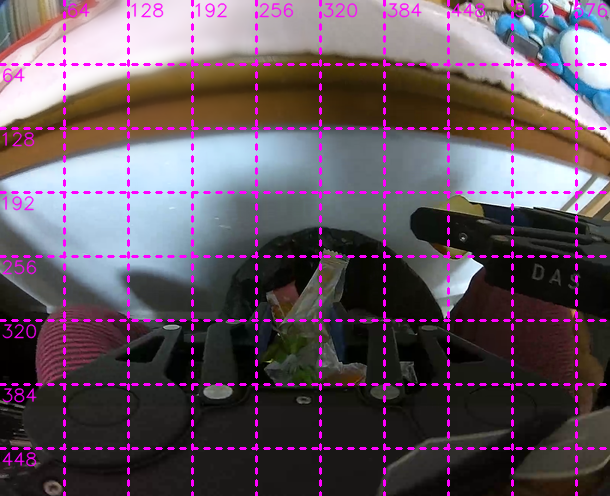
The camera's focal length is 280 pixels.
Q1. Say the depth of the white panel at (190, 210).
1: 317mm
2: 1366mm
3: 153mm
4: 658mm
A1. 1

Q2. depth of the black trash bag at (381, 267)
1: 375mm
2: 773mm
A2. 1

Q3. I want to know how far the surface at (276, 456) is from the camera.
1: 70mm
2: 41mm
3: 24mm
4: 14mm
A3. 2

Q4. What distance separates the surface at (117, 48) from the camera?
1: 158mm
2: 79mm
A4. 1

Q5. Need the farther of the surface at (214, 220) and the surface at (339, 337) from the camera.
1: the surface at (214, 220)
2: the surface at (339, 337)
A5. 1

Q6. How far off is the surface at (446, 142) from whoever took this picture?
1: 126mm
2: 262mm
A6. 2

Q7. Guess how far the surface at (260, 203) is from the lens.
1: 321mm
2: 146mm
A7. 1

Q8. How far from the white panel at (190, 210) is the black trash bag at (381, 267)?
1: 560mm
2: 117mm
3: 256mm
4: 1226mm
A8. 3

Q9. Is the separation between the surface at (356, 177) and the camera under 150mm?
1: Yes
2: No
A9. 2

